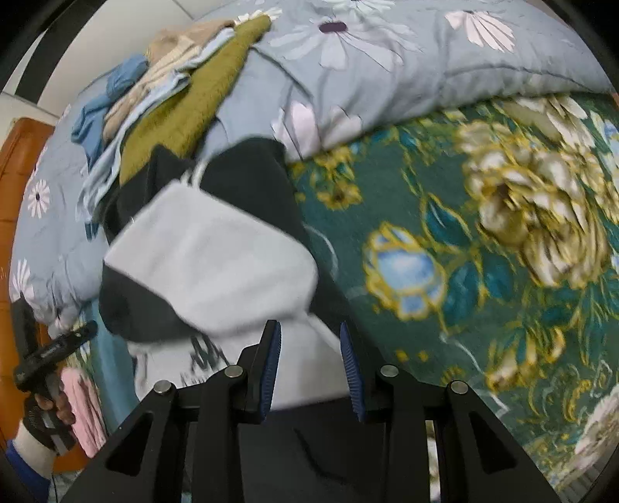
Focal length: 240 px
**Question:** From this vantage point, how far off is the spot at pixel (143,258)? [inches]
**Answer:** It's roughly 7.9 in from the lens.

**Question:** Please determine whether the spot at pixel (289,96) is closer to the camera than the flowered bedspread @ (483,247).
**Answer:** No.

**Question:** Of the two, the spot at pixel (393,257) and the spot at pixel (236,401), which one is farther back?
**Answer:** Looks like the spot at pixel (393,257).

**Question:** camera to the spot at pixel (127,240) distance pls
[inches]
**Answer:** The camera is 7.7 in from the spot at pixel (127,240).

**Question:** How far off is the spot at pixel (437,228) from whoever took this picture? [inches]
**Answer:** The spot at pixel (437,228) sits about 7.4 in away.

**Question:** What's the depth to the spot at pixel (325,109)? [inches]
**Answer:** Approximately 7.7 in.

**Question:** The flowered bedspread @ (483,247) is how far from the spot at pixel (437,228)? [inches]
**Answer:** roughly 1.9 in

